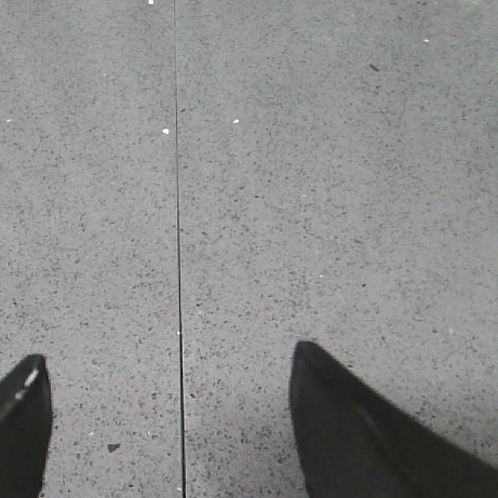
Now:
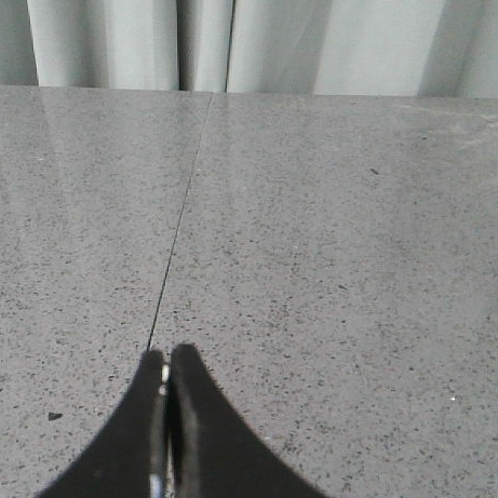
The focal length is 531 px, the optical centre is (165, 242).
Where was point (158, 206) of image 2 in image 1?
[151, 166]
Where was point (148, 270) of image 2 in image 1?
[160, 257]
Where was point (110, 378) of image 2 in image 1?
[154, 396]
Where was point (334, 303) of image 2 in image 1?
[352, 263]
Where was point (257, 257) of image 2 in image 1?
[266, 218]
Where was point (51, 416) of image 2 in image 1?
[110, 448]
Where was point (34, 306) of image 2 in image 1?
[59, 324]
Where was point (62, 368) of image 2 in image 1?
[106, 393]
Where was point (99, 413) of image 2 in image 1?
[153, 436]
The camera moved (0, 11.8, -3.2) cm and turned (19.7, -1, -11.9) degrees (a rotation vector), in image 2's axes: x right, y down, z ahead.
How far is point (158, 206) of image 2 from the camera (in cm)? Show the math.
Same point in image 1: (151, 166)
Lens distortion: small
Corrected for the turn = (151, 166) rotated by (-19.7, 1, 11.9) degrees = (157, 349)
Shift in y = 349 − 206 = 143 px
Pixels from centre = 349 − 242 = 107 px
Depth = (focal length × move down − pixels from centre × move ahead) / shift = (531 × 11.8 − 107 × (-3.2)) / 143 = (6265.8 − (-342.4)) / 143 = 6608.2 / 143 = 46.2 cm
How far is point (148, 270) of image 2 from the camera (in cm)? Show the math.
Same point in image 1: (160, 257)
Lens distortion: small
Corrected for the turn = (160, 257) rotated by (-19.7, 1, 11.9) degrees = (146, 447)
Shift in y = 447 − 270 = 177 px
Pixels from centre = 447 − 242 = 205 px
Depth = (focal length × move down − pixels from centre × move ahead) / shift = (531 × 11.8 − 205 × (-3.2)) / 177 = (6265.8 − (-656)) / 177 = 6921.8 / 177 = 39.1 cm
